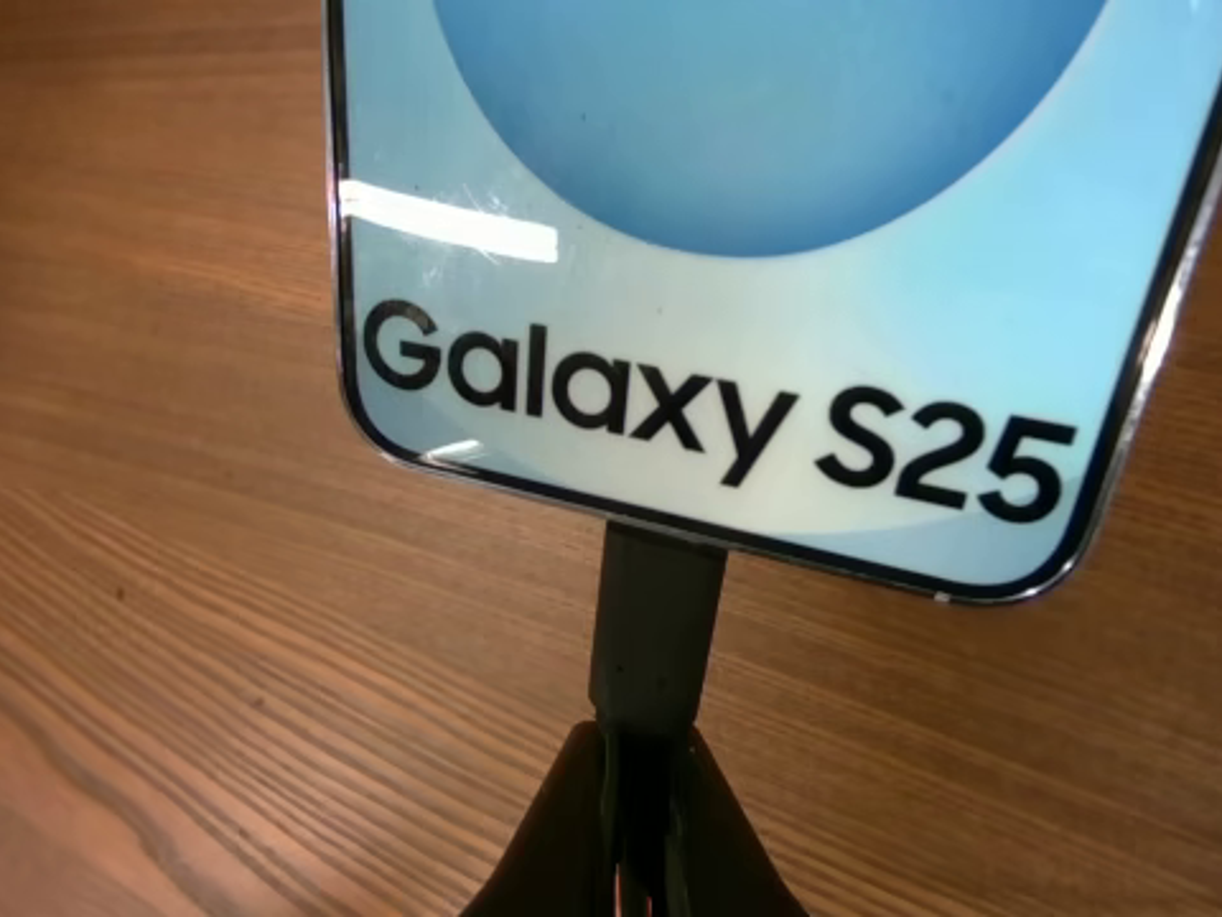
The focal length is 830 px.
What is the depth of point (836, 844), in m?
0.267
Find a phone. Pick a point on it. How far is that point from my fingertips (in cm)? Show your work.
Where the fingertips would meet: pixel (636, 760), depth ≈ 9.5 cm
Phone: pixel (767, 243), depth ≈ 6.2 cm
Ahead = object depth - fingertip depth = 6.2 - 9.5 = -3.3 cm
Right of the fingertips ≈ 1.0 cm
Down from the fingertips ≈ -5.1 cm
Straight-line distance = sqrt(ahead^2 + right^2 + down^2) = sqrt((-3.3)^2 + 1.0^2 + (-5.1)^2) = 6.2 cm
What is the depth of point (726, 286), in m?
0.064
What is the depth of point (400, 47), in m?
0.067
